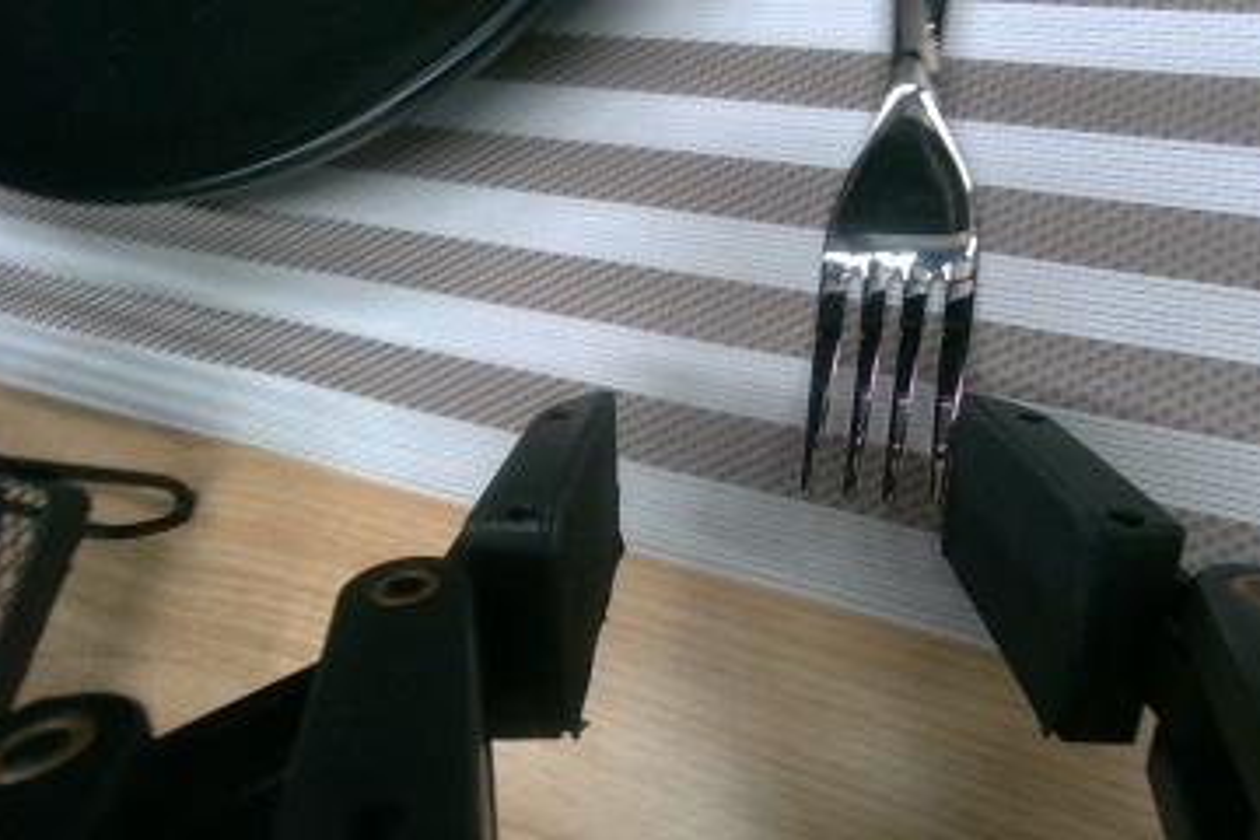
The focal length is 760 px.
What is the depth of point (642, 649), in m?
0.123
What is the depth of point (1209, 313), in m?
0.112
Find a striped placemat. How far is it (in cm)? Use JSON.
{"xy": [554, 250], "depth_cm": 14.1}
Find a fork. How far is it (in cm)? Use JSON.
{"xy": [904, 225], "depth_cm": 12.2}
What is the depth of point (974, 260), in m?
0.120
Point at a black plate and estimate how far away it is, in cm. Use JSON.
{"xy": [145, 99], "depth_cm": 15.7}
